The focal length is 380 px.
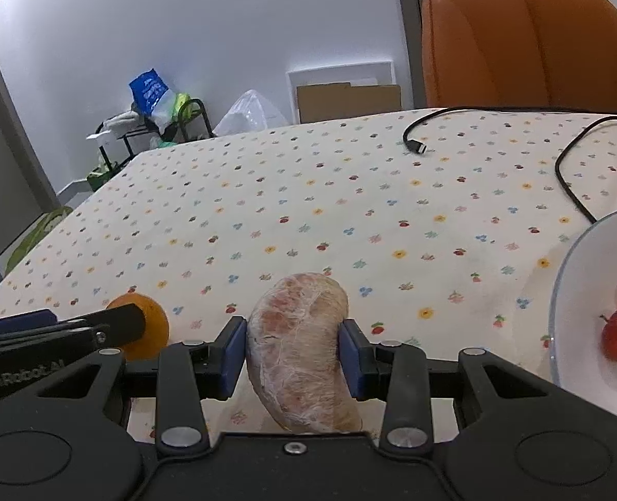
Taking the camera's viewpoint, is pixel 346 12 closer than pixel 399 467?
No

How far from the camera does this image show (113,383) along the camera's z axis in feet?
0.239

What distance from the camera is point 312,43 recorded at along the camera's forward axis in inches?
56.87

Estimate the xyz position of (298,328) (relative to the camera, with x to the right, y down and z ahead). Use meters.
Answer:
(-0.003, 0.026, 0.129)

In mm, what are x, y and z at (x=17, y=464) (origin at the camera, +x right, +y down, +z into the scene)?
(-44, 34, 40)

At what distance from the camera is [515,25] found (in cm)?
43.4

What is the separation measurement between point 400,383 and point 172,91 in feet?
6.390

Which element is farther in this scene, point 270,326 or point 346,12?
point 346,12

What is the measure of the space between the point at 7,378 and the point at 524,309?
0.228 metres

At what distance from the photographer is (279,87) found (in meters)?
1.613

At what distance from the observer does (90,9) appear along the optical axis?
59.89 inches

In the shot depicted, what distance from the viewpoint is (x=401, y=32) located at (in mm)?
1322

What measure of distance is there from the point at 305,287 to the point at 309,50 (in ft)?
5.167

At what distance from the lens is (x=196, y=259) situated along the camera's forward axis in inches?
10.79

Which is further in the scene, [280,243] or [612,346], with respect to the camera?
[280,243]

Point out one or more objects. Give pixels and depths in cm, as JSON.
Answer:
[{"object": "peeled pinkish pomelo segment", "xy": [302, 353], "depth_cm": 12.1}]

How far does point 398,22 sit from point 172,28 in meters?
1.038

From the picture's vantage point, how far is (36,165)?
2110 millimetres
